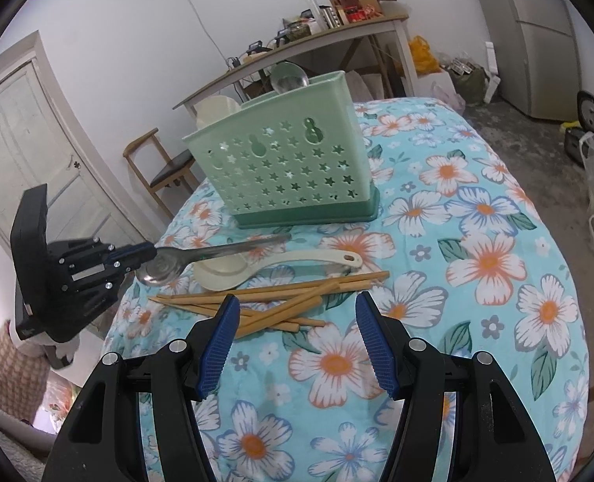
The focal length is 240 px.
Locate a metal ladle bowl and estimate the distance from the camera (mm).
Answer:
[289,76], 184 mm

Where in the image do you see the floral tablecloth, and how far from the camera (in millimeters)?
[489, 256], 142 millimeters

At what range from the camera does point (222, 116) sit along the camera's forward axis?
0.255m

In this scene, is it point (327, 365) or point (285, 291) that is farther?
point (285, 291)

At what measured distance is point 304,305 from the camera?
7.03 inches

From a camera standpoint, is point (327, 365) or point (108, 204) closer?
point (327, 365)

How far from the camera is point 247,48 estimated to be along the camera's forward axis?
1.718m

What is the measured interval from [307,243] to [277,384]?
0.131 m

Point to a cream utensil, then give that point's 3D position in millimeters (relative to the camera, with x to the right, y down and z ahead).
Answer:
(216,107), at (-99, -164, 253)

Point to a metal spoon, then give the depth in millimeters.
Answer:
[213,252], 231 millimeters

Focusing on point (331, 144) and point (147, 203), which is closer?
point (331, 144)

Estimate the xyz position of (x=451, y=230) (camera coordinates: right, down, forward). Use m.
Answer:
(0.130, -0.009, 0.173)

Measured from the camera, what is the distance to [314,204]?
24.2 centimetres

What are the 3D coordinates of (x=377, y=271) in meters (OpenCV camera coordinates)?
(0.064, 0.024, 0.183)

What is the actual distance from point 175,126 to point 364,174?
6.030 feet

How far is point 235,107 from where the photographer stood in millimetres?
250

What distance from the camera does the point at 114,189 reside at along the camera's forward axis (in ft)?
4.104

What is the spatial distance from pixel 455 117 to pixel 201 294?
44.3 centimetres

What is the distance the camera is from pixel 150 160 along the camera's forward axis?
136.7cm

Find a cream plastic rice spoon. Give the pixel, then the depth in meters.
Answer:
(224, 280), 0.232 meters

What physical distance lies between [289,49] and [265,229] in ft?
2.755

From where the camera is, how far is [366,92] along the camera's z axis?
1183 millimetres
